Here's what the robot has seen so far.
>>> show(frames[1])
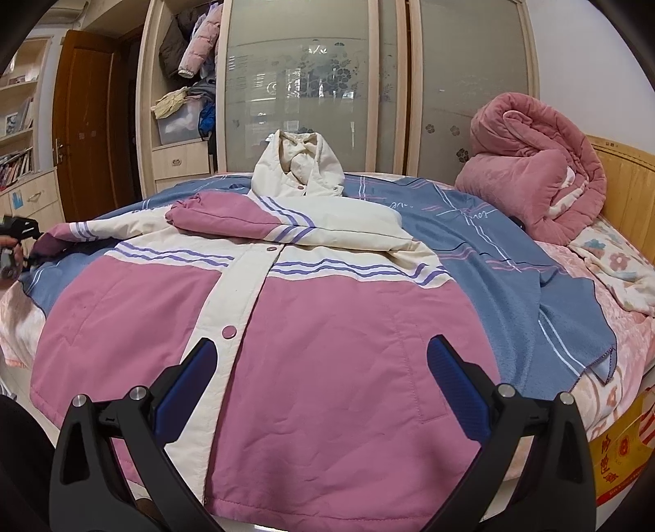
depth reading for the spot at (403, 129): 109 centimeters
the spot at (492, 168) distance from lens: 70 centimeters
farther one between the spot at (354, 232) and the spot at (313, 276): The spot at (354, 232)
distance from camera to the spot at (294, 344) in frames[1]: 21 centimeters
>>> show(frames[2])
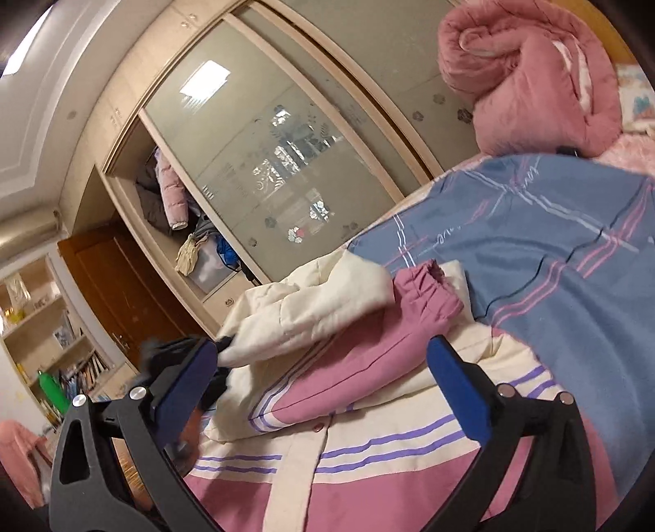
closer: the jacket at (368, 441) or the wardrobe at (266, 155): The jacket
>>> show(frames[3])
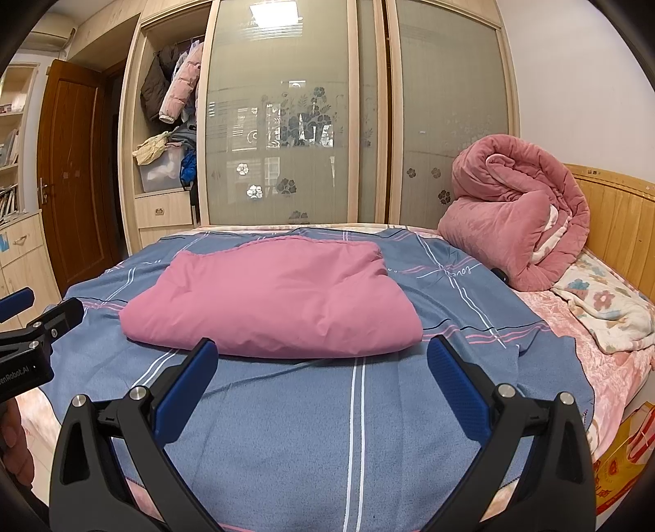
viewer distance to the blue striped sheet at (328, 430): 26 centimeters
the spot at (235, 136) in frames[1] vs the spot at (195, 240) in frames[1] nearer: The spot at (195, 240) in frames[1]
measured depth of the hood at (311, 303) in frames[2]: 28 centimeters
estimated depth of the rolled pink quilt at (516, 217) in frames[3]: 62 centimeters
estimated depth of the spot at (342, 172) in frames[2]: 106 centimeters
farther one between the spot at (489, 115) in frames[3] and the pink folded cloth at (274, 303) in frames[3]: The spot at (489, 115) in frames[3]
